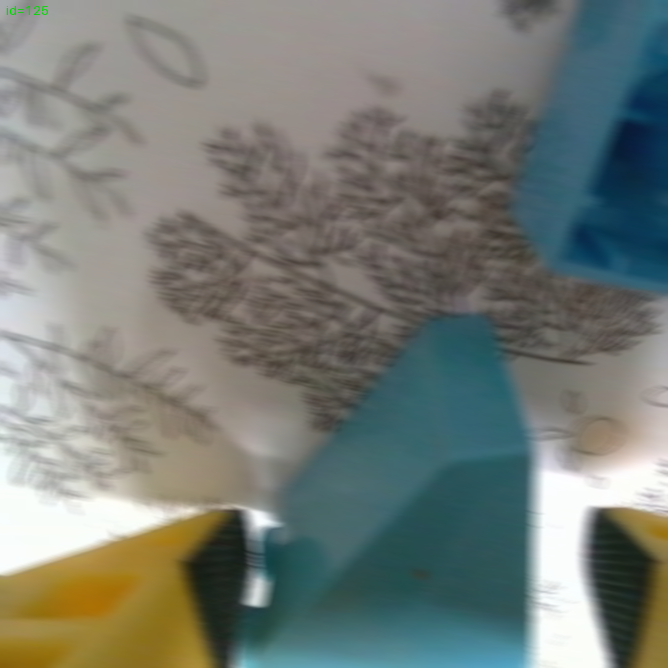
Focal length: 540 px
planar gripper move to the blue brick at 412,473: 0.00m to the left, 0.03m up
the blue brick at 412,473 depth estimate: 0.07m
